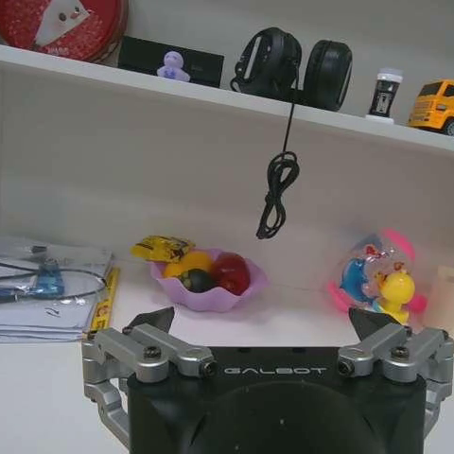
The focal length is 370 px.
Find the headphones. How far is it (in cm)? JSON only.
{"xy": [266, 70], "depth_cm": 46.7}
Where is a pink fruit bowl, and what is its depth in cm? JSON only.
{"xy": [218, 300], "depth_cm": 56.5}
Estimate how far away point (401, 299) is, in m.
0.596
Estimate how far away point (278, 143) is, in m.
0.698
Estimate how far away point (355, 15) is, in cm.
64.8
